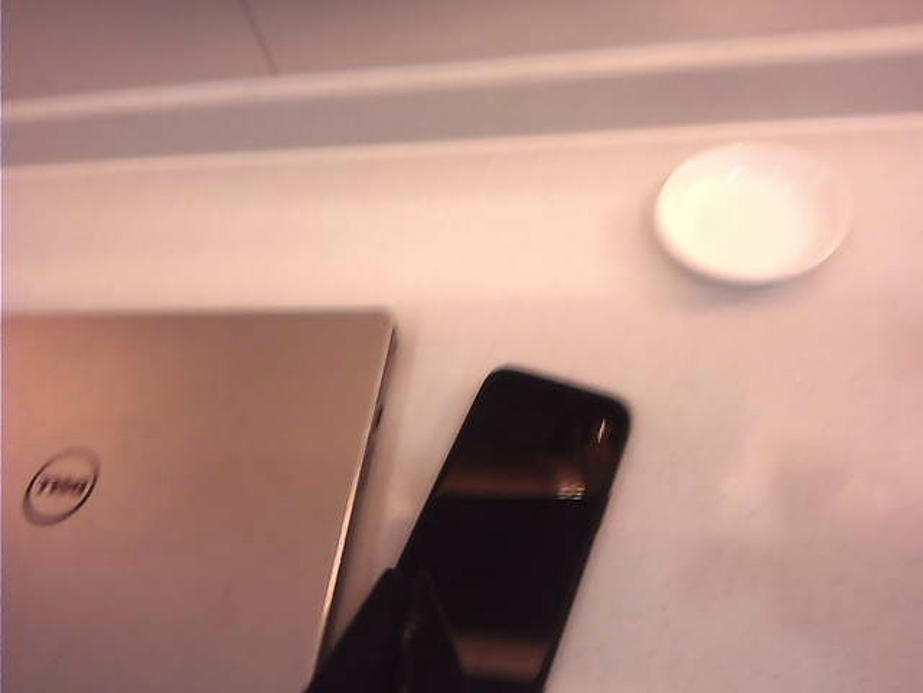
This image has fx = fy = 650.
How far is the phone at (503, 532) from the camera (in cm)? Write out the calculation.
Real size: about 7.8 cm
Edges: (425, 505), (585, 560)
Apparent size = sqrt((585 - 425)^2 + (560 - 505)^2) = 169 px
Depth = focal length * real size / apparent size = 650 * 7.8 / 169 = 30.0 cm
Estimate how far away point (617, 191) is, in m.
0.427
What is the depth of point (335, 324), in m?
0.375
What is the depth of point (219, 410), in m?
0.353
